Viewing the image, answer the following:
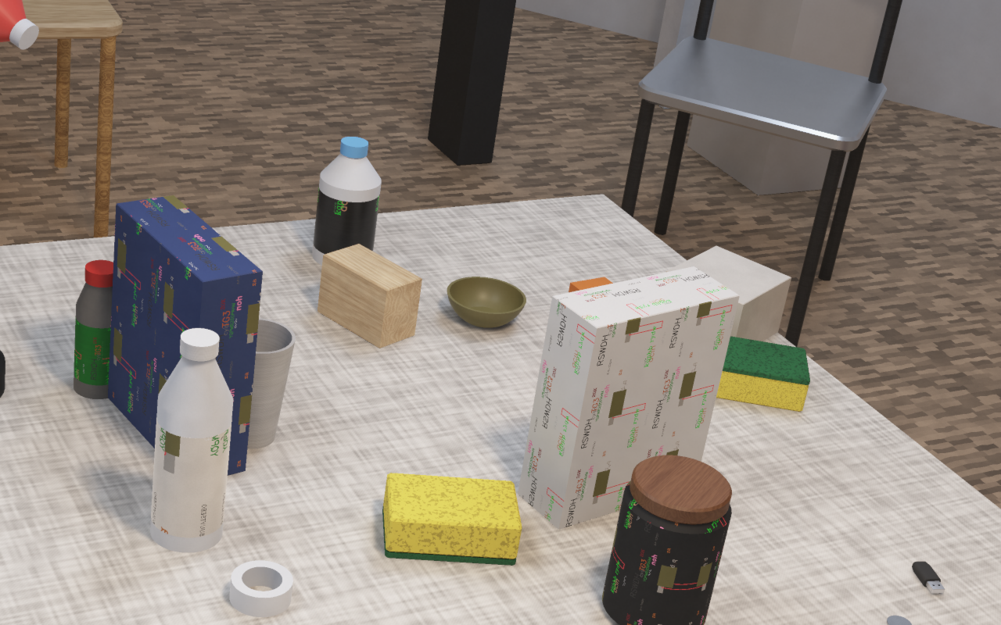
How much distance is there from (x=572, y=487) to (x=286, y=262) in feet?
1.792

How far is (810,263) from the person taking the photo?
3304 mm

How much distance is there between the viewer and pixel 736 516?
155.3cm

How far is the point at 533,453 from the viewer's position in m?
1.501

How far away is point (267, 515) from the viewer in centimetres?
144.9

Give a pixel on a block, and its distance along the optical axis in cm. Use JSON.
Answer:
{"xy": [369, 295], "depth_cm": 172.6}

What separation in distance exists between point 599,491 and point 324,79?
9.986 ft

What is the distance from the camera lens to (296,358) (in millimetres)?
1695

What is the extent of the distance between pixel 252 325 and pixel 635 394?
33.4cm

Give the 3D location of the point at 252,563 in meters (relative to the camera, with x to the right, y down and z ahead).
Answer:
(-0.198, 0.201, 1.354)

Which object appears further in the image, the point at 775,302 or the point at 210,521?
the point at 775,302

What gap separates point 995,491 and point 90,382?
1.937 metres

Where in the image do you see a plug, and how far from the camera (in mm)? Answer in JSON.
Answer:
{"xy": [927, 576], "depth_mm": 1492}

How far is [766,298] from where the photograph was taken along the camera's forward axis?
72.28 inches

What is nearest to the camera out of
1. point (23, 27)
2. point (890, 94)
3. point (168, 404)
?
point (168, 404)

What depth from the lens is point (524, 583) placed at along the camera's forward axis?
1414 mm

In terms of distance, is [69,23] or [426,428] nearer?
[426,428]

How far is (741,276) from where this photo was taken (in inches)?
72.92

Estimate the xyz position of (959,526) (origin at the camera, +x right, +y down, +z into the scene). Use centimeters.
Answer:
(43.1, 20.1, 159.1)
